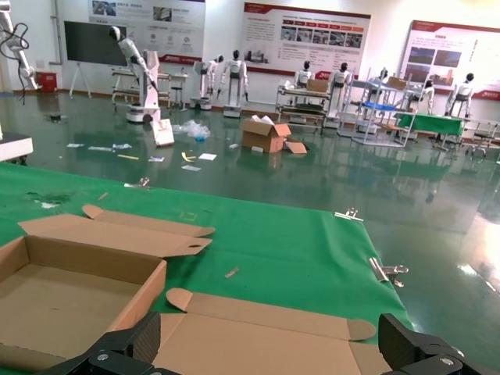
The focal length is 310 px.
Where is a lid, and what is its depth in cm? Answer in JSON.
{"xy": [94, 212], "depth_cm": 69.8}
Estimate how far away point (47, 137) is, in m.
3.995
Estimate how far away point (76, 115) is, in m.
5.490
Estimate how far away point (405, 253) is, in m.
2.270
